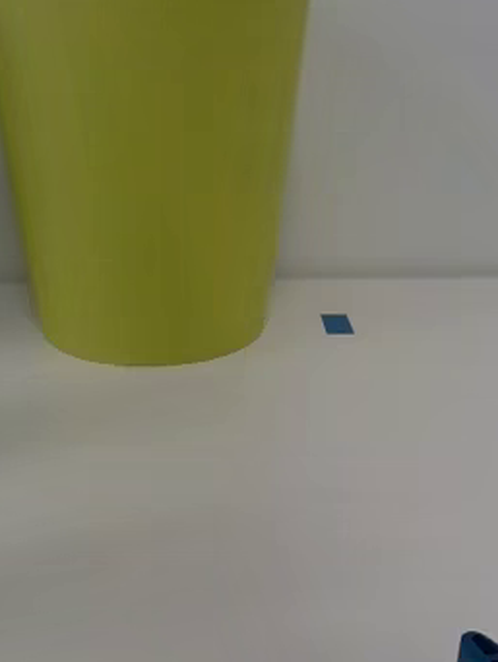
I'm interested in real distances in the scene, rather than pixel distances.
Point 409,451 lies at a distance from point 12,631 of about 21.6 centimetres.
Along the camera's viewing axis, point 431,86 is 60.1 centimetres out.
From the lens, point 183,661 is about 24.8 centimetres away.
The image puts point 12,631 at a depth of 25.6 centimetres.
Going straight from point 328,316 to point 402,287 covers 9.4 centimetres.
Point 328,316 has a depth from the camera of 56.3 centimetres.
